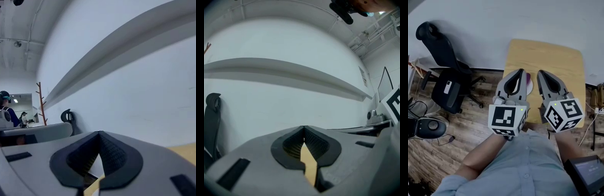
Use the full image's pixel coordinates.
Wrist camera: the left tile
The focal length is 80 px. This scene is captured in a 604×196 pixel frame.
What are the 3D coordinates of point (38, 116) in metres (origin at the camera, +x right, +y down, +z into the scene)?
(-2.668, 0.848, 2.930)

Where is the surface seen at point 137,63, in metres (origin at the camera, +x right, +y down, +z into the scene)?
(0.265, -0.229, 0.450)

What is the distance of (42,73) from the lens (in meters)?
1.587

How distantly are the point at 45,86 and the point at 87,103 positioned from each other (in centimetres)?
112.7

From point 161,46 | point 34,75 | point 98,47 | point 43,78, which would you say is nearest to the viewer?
point 161,46

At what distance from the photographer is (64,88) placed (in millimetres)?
1130

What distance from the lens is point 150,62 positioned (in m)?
0.395

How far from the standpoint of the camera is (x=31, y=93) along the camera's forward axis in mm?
2765

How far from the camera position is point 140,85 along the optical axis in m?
0.454

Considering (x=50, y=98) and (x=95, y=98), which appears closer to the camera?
(x=95, y=98)

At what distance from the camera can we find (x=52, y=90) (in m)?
1.097

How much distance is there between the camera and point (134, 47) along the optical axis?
44.4 cm

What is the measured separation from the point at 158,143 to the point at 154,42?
0.661 meters

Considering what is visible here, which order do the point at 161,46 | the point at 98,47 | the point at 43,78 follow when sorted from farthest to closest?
the point at 43,78 > the point at 98,47 > the point at 161,46

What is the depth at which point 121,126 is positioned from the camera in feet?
1.861

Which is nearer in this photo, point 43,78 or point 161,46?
point 161,46

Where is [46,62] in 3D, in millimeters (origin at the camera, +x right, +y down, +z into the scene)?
(-1040, -707, 1291)

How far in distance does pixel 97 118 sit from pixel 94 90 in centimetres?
26.8

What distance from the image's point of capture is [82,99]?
854 mm

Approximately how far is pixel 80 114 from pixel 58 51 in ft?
2.968

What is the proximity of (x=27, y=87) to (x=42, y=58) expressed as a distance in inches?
78.94

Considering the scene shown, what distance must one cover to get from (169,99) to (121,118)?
347mm

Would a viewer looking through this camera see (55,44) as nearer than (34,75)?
Yes
